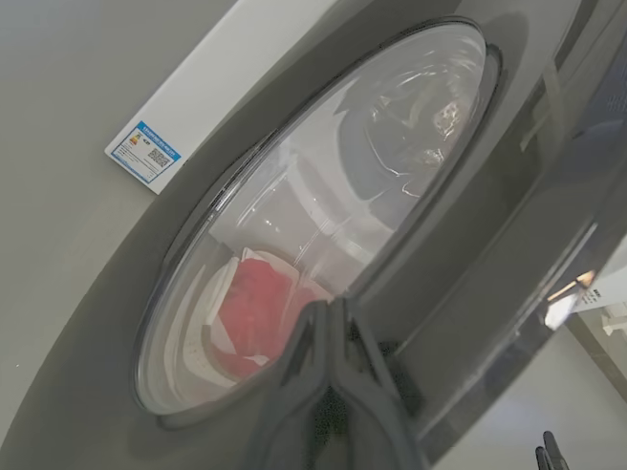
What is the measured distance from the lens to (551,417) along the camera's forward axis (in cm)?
133.2

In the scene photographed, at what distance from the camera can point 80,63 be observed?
0.693 m

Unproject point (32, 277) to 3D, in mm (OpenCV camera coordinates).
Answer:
(-334, 51, 576)

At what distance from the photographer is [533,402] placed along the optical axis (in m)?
1.302

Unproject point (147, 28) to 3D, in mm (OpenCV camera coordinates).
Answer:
(-274, -343, 785)

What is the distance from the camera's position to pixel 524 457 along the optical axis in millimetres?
1170

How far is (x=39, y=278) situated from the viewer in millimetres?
580

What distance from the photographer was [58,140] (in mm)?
642

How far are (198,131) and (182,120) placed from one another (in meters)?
0.023

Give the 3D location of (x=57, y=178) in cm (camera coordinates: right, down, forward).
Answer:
(-33.3, -7.4, 62.9)

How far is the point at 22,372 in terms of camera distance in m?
0.540

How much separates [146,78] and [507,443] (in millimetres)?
1151

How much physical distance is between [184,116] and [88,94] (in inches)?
8.60

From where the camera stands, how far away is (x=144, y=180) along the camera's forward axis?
27.32 inches

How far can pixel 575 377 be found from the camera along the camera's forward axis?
151.7 cm
